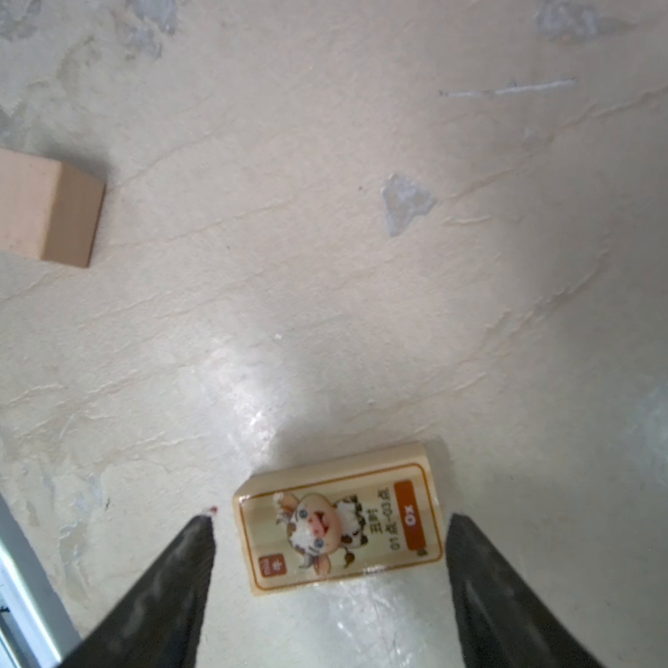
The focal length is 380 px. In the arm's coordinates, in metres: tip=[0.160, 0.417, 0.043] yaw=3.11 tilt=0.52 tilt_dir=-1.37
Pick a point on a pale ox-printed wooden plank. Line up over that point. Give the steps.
Pale ox-printed wooden plank: at (339, 521)
Where the gripper would land: (333, 516)
Error right in the image ≈ 0.002 m
Error up in the image ≈ -0.001 m
Image right, in the arm's axes = (cos(yaw), sin(yaw)) = (cos(3.11), sin(3.11)) = (-1.000, 0.032)
Image up, in the arm's axes = (-sin(yaw), cos(yaw)) = (-0.032, -1.000)
Move = error right × image right + error up × image up = 0.002 × (-1.000, 0.032) + (-0.001) × (-0.032, -1.000) = (-0.002, 0.001) m
Target = tip + move = (0.160, 0.417) + (-0.002, 0.001) = (0.158, 0.418) m
Length of the move = √((-0.002)² + 0.001²) = 0.002 m
Lined up already (within 0.02 m)? 0.002 < 0.02, so yes
